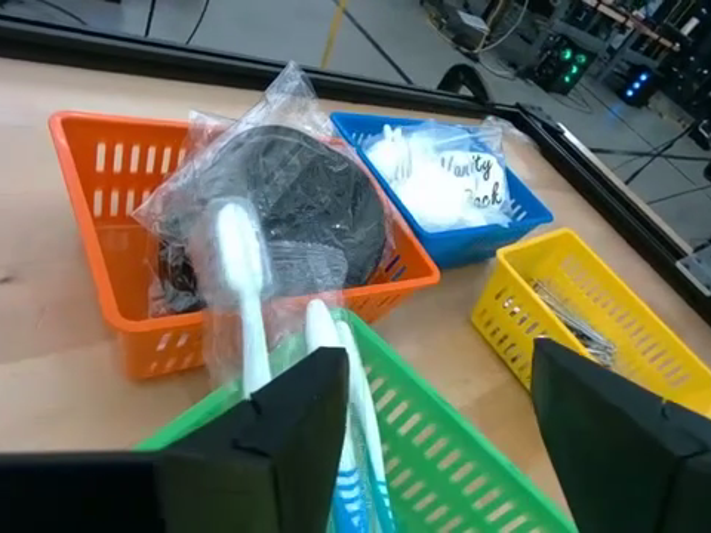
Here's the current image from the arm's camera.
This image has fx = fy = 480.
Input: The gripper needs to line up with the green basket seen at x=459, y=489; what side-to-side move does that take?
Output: Around 1.5 cm right.
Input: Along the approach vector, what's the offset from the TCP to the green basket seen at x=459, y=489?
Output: Something like 4.6 cm.
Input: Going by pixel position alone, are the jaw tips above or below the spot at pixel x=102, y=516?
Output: In the picture, the jaw tips are above the spot at pixel x=102, y=516.
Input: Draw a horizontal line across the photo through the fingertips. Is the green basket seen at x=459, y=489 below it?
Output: Yes.
